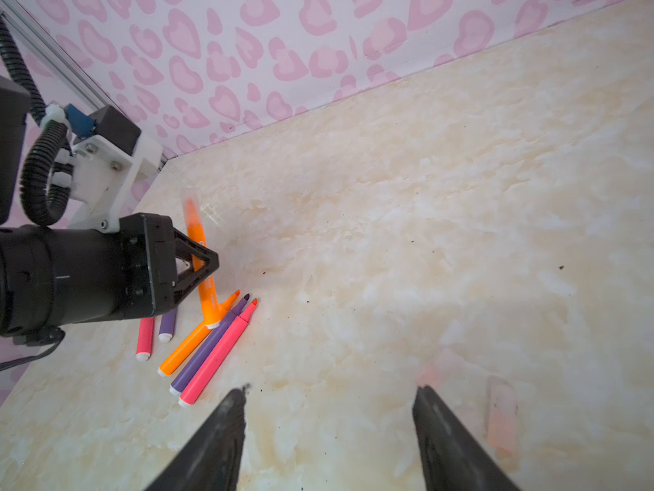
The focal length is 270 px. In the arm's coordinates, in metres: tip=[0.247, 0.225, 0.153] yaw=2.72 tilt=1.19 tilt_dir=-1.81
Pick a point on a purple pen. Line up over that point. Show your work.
Purple pen: pixel (181, 381)
Going straight down, the gripper lands at: (409, 445)
Error right in the image ≈ -0.230 m
Error up in the image ≈ 0.062 m
Image right, in the arm's axes = (cos(yaw), sin(yaw)) = (cos(2.72), sin(2.72)) = (-0.912, 0.409)
Image up, in the arm's axes = (-sin(yaw), cos(yaw)) = (-0.409, -0.912)
Move = error right × image right + error up × image up = -0.230 × (-0.912, 0.409) + 0.062 × (-0.409, -0.912) = (0.184, -0.151) m
Target = tip + move = (0.247, 0.225) + (0.184, -0.151) = (0.431, 0.074) m
Distance to move = √(0.184² + (-0.151)²) = 0.238 m
Lined up before moving (within 0.02 m)? 0.238 ≥ 0.02, so no
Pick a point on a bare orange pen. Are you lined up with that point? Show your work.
Bare orange pen: pixel (181, 353)
Going straight down, the gripper lands at: (409, 445)
Error right in the image ≈ -0.244 m
Error up in the image ≈ 0.092 m
Image right, in the arm's axes = (cos(yaw), sin(yaw)) = (cos(2.72), sin(2.72)) = (-0.912, 0.409)
Image up, in the arm's axes = (-sin(yaw), cos(yaw)) = (-0.409, -0.912)
Move = error right × image right + error up × image up = -0.244 × (-0.912, 0.409) + 0.092 × (-0.409, -0.912) = (0.185, -0.184) m
Target = tip + move = (0.247, 0.225) + (0.185, -0.184) = (0.432, 0.041) m
Distance to move = √(0.185² + (-0.184)²) = 0.261 m
Lined up (within 0.02 m)? 0.261 ≥ 0.02, so no
